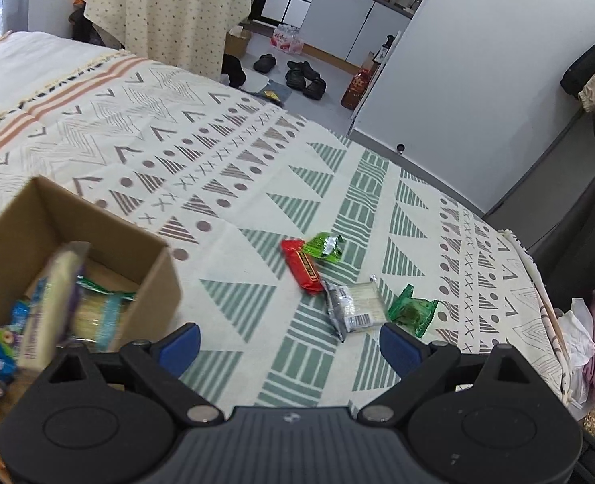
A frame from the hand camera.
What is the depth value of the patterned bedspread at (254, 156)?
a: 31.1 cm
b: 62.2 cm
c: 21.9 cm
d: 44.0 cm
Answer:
d
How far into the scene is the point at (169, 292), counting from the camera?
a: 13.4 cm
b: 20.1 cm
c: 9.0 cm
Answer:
b
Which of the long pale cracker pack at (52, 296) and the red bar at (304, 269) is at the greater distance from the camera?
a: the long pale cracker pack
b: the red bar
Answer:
b
